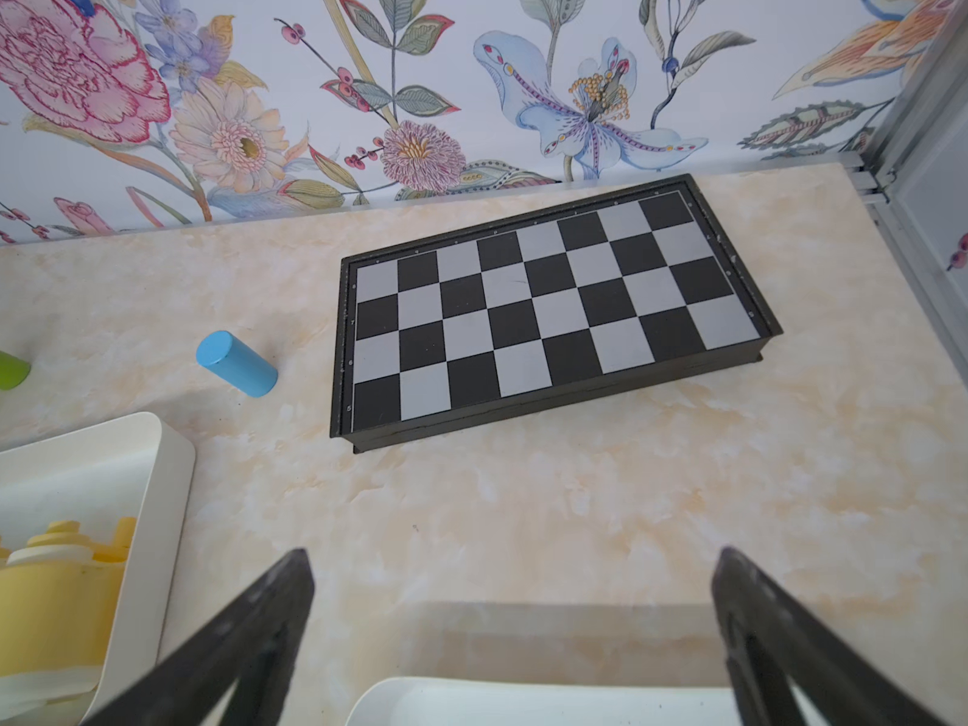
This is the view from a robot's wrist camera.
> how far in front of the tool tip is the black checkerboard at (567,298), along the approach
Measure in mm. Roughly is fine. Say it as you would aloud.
two hundred thirty-five millimetres
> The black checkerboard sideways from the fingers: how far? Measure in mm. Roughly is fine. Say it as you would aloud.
right by forty millimetres
